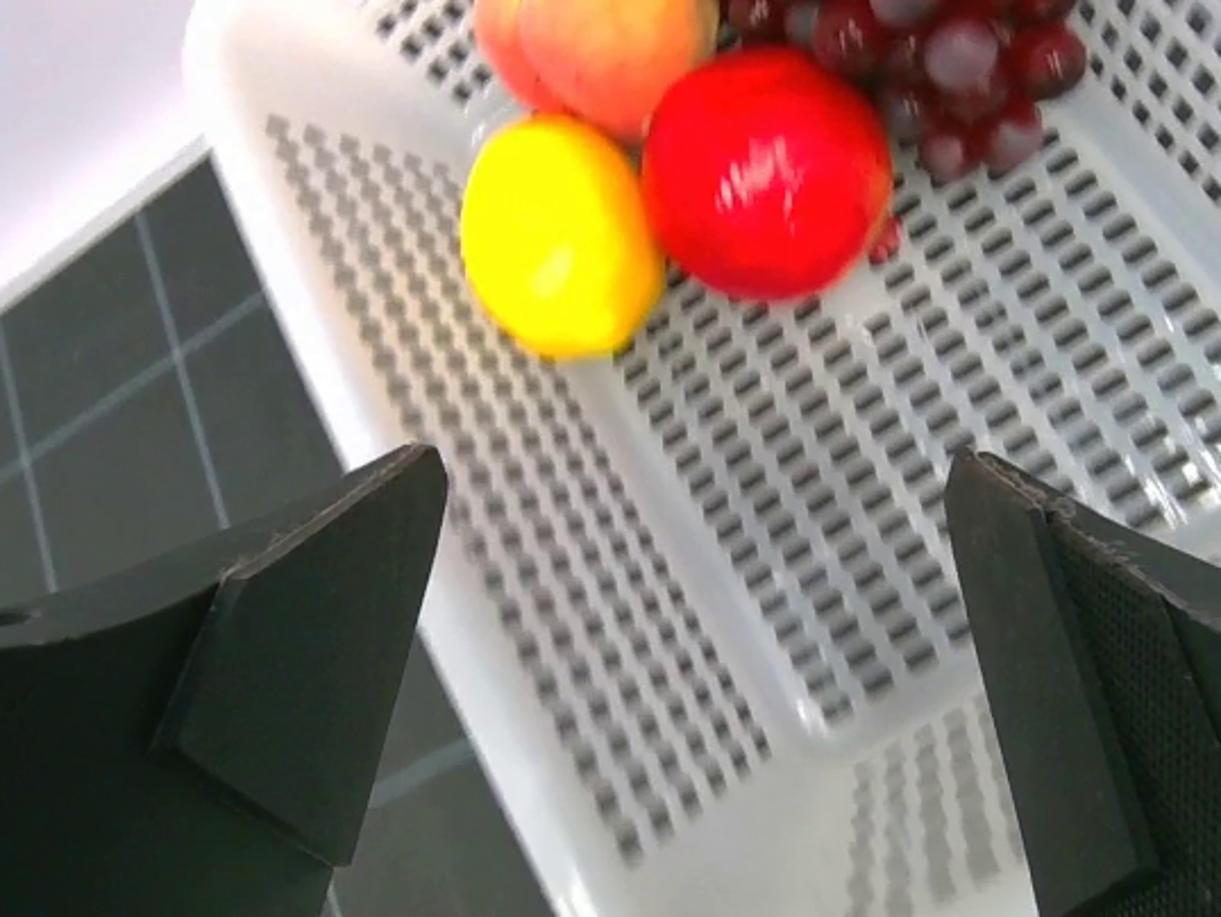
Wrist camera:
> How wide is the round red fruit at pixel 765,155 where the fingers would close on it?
Approx. 70 mm.
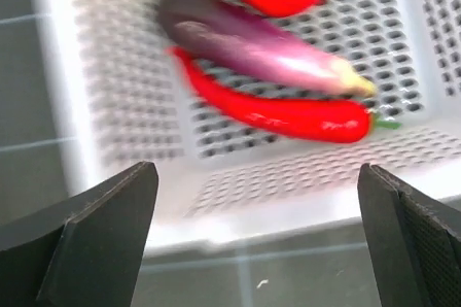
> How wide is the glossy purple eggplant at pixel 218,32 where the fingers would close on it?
Approx. 38 mm.
